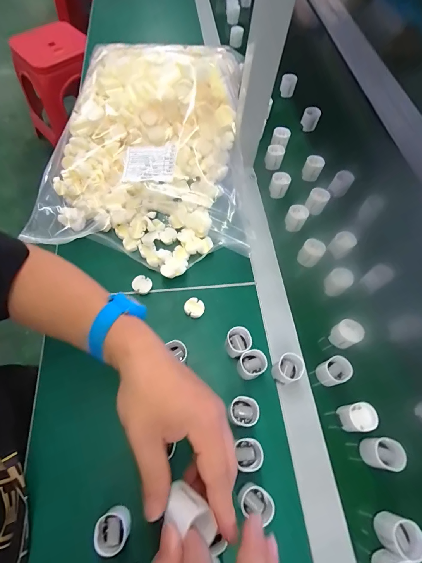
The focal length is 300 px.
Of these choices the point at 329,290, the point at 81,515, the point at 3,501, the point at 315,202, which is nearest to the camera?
the point at 3,501

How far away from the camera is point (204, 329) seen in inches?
16.42

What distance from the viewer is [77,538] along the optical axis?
320 mm

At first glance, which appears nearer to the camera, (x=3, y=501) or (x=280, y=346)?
(x=3, y=501)

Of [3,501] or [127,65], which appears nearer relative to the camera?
[3,501]

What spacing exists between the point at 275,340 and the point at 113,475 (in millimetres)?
254

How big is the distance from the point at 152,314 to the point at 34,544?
10.36 inches

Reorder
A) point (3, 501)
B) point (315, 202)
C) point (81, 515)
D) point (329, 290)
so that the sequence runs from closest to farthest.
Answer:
point (3, 501)
point (81, 515)
point (329, 290)
point (315, 202)

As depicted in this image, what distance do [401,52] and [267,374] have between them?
2.245m

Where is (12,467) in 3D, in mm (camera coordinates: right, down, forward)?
(-207, 190, 311)

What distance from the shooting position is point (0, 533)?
0.851 ft

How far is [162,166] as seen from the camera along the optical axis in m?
0.401

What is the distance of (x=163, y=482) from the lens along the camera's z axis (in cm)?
23.2

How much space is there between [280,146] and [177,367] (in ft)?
1.519

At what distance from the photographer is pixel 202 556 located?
0.660ft

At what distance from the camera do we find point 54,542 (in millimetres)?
313

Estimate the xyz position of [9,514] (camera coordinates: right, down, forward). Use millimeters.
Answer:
(-180, 205, 270)

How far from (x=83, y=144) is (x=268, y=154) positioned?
0.321 metres

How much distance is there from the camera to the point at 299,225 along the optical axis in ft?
1.605

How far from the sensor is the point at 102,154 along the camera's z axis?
46.0 centimetres

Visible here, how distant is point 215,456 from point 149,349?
94 millimetres

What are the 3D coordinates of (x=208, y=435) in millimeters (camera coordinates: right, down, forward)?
(-3, 111, 230)

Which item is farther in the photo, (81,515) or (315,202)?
(315,202)
